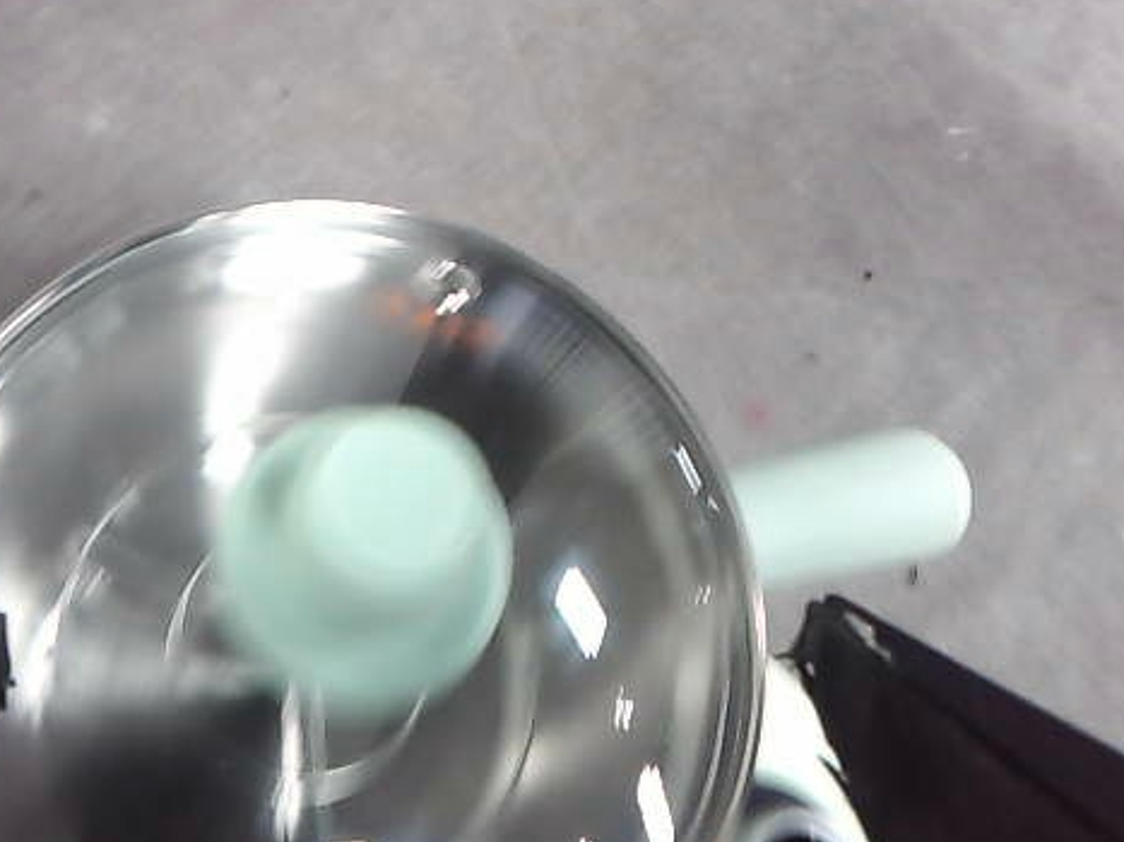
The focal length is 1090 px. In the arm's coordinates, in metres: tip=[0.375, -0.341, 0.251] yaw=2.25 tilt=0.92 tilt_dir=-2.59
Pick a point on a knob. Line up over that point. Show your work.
Knob: pixel (364, 554)
Going straight down, the gripper lands at: (325, 804)
Error right in the image ≈ -0.003 m
Error up in the image ≈ 0.020 m
Image right, in the arm's axes = (cos(yaw), sin(yaw)) = (cos(2.25), sin(2.25)) = (-0.628, 0.778)
Image up, in the arm's axes = (-sin(yaw), cos(yaw)) = (-0.778, -0.628)
Move = error right · image right + error up · image up = -0.003 · (-0.628, 0.778) + 0.020 · (-0.778, -0.628) = (-0.014, -0.015) m
Goal = tip + move = (0.375, -0.341) + (-0.014, -0.015) = (0.361, -0.356) m
Length of the move = √((-0.014)² + (-0.015)²) = 0.021 m
Lined up already (within 0.02 m)? 0.021 ≥ 0.02, so no
